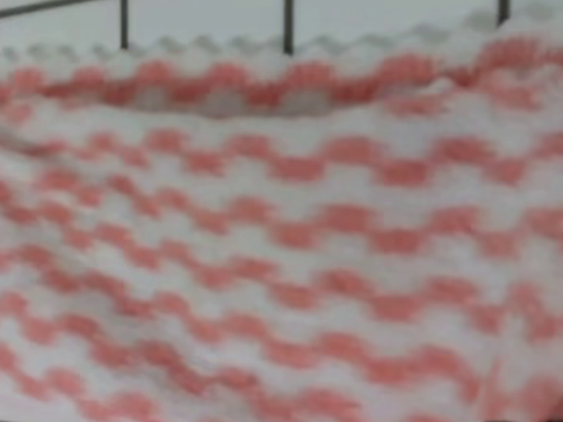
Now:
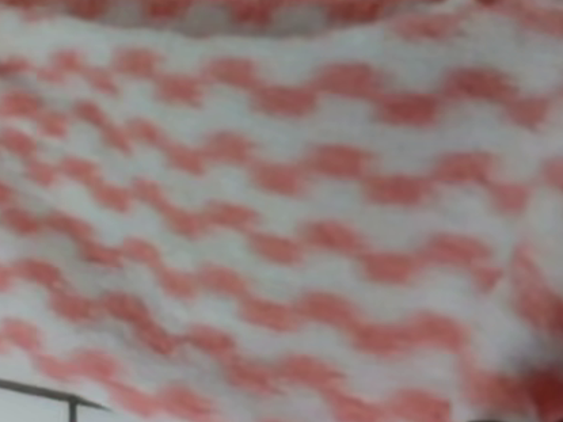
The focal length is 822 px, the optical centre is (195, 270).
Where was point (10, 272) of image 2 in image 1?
[53, 326]
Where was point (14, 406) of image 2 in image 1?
out of view
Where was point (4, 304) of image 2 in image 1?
[49, 356]
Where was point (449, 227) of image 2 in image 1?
[444, 272]
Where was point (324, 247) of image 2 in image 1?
[336, 293]
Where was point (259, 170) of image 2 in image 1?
[277, 228]
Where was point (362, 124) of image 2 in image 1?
[364, 187]
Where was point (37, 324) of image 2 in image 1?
[80, 373]
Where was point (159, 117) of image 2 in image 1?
[186, 186]
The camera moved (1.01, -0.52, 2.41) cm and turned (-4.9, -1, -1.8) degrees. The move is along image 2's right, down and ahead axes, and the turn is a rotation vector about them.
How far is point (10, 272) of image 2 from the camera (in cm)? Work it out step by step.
In image 1: (53, 326)
Lens distortion: small
Corrected for the turn = (53, 326) rotated by (4.9, 1, 1.8) degrees = (67, 251)
Parallax in x = 67 - 10 = 57 px
Pixels from centre = 67 - 195 = -128 px
Depth = (focal length * move right - pixels from centre * move ahead) / parallax = (822 * 1.01 - (-128) * 2.41) / 57 = (830.22 - (-308.48)) / 57 = 1138.7 / 57 = 20.0 cm
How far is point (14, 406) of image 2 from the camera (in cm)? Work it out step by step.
In image 1: out of view, so can't triangulate
Estimated depth: about 21.1 cm
